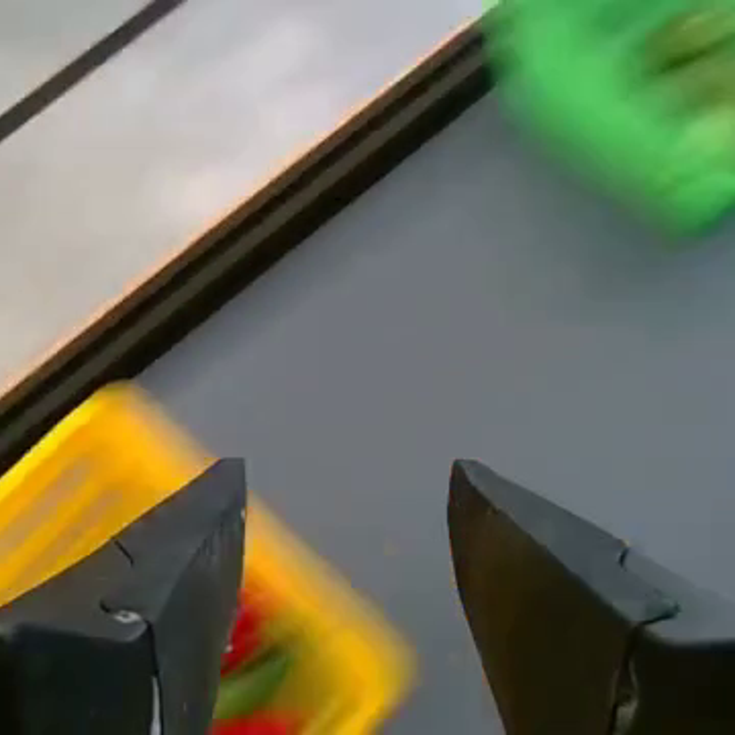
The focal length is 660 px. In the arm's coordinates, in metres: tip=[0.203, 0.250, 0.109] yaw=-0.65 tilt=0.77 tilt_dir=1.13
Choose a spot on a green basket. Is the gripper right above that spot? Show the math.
Green basket: pixel (582, 94)
Going straight down, the gripper lands at: (397, 572)
Error right in the picture ≈ 0.079 m
Error up in the picture ≈ 0.162 m
Picture right, in the arm's axes = (cos(yaw), sin(yaw)) = (cos(-0.65), sin(-0.65)) = (0.796, -0.605)
Picture up, in the arm's axes = (-sin(yaw), cos(yaw)) = (0.605, 0.796)
Move = error right × picture right + error up × picture up = 0.079 × (0.796, -0.605) + 0.162 × (0.605, 0.796) = (0.161, 0.081) m
Goal = tip + move = (0.203, 0.250) + (0.161, 0.081) = (0.364, 0.331) m
Distance to move = √(0.161² + 0.081²) = 0.180 m
Lined up (within 0.02 m)? 0.180 ≥ 0.02, so no
